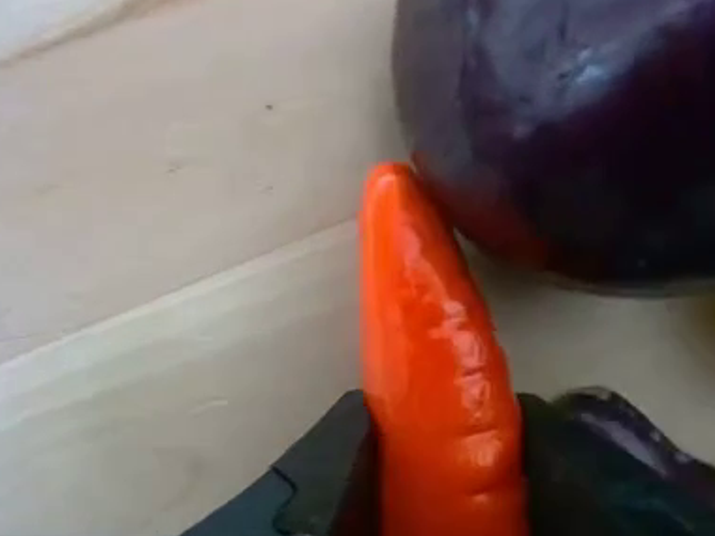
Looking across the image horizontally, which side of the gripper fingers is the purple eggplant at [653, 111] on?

right

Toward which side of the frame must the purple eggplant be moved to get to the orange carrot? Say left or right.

left

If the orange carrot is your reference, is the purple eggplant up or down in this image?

up

